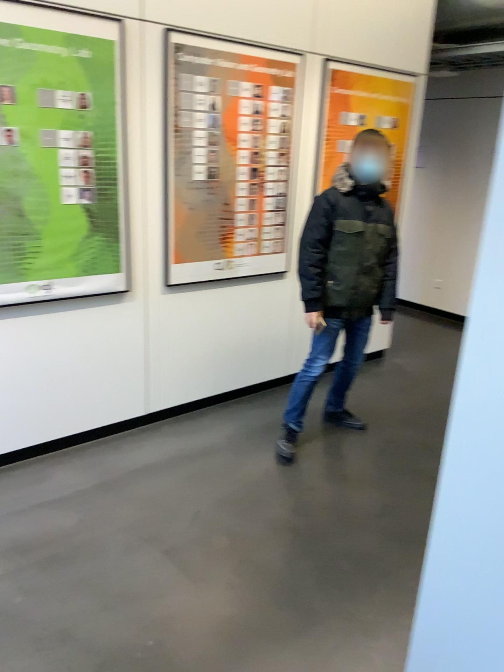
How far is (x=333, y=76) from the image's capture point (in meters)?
3.50

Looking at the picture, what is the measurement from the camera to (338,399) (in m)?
3.35

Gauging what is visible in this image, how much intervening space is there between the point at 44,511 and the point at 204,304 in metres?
1.47

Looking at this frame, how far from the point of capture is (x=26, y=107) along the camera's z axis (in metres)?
2.44

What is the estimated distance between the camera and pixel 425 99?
13.0 feet

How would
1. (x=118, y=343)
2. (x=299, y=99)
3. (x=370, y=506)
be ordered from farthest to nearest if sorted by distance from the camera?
(x=299, y=99), (x=118, y=343), (x=370, y=506)

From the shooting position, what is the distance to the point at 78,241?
2760 millimetres

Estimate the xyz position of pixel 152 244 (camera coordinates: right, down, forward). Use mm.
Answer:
(-533, -456, 3010)

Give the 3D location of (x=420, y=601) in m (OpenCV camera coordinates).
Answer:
(0.44, 0.71, 1.46)

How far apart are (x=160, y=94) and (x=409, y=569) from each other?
251cm

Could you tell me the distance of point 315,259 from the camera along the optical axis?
2939 mm

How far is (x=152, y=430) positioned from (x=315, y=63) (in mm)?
2378

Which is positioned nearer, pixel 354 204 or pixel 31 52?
pixel 31 52

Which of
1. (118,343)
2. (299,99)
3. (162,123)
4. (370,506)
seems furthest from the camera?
(299,99)

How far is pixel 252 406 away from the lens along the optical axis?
368cm

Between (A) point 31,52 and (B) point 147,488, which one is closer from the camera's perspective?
(A) point 31,52

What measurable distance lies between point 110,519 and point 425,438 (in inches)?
74.7

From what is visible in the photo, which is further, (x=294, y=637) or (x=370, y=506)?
(x=370, y=506)

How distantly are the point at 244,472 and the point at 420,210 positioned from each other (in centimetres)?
256

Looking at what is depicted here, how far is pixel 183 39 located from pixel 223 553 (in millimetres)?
2432

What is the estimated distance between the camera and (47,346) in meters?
2.82

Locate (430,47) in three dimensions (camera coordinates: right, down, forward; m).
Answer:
(1.27, -1.99, 3.94)

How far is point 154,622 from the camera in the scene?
1.96 meters
